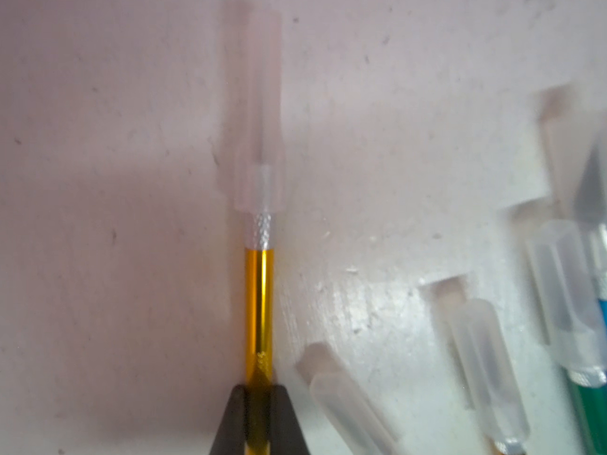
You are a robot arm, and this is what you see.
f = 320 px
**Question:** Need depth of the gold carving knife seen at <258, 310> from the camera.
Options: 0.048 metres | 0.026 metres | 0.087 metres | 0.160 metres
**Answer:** 0.087 metres

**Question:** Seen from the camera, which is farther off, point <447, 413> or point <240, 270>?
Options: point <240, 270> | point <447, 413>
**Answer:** point <447, 413>

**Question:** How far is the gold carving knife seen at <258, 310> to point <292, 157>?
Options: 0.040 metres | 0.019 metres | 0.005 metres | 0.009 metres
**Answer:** 0.040 metres

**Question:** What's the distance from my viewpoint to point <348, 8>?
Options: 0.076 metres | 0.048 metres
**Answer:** 0.076 metres

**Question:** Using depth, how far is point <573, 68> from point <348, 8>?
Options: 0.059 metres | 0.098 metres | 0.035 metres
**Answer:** 0.059 metres

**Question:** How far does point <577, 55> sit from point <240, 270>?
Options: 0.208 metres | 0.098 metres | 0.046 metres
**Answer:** 0.098 metres

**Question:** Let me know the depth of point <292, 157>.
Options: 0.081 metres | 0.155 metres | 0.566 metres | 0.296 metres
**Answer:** 0.081 metres

